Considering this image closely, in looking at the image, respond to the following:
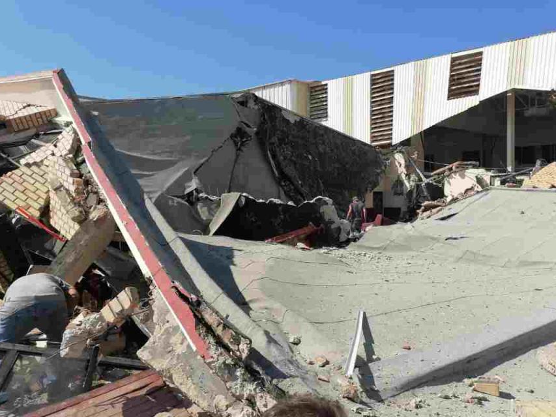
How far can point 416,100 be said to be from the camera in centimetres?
1761

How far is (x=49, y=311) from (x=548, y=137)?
22.4m

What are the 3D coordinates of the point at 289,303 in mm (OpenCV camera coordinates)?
(87, 743, 3339)

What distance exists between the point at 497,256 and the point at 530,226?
1.78 m

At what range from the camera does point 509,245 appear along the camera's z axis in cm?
590

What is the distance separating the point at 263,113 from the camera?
9148 mm

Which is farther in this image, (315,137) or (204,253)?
(315,137)

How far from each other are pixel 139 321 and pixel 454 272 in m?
3.37

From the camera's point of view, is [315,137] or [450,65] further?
[450,65]

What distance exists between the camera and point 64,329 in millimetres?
3325

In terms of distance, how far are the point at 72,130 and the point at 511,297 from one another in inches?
197

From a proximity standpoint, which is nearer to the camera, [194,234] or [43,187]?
[43,187]

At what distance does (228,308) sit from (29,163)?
12.1 ft

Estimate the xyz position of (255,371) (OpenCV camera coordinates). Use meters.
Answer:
(-0.11, 0.84, 2.22)

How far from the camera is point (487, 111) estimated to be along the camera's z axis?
19.8 metres

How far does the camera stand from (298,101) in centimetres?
2042

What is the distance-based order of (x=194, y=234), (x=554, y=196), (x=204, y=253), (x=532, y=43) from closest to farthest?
(x=204, y=253)
(x=194, y=234)
(x=554, y=196)
(x=532, y=43)

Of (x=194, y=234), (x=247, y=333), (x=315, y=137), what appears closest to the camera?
(x=247, y=333)

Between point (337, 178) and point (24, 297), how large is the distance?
29.5 ft

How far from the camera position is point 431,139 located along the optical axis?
874 inches

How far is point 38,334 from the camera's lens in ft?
12.4

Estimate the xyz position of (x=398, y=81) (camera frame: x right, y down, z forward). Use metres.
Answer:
(5.09, -5.38, 18.01)

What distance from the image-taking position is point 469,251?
5818 mm
